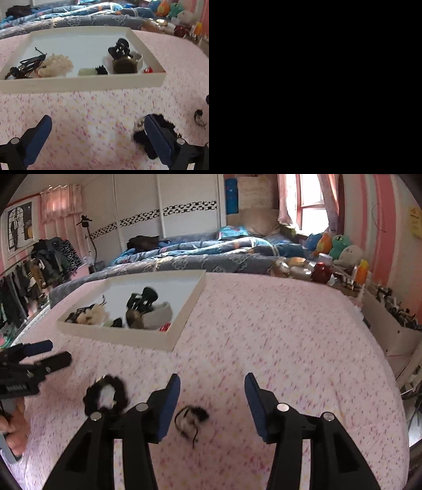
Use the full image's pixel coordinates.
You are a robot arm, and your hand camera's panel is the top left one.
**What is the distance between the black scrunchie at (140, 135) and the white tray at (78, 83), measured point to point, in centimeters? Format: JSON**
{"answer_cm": 12.2}

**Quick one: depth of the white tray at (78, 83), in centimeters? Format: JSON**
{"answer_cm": 18.8}

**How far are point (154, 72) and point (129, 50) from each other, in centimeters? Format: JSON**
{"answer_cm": 7.4}

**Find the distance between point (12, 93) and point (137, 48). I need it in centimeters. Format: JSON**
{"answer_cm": 32.4}

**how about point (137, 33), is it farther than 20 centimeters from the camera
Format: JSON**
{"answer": true}

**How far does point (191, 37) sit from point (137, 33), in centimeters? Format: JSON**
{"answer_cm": 42.7}

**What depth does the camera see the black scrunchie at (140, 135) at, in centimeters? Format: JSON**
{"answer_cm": 14.3}

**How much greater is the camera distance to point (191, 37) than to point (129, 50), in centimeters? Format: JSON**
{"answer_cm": 32.0}

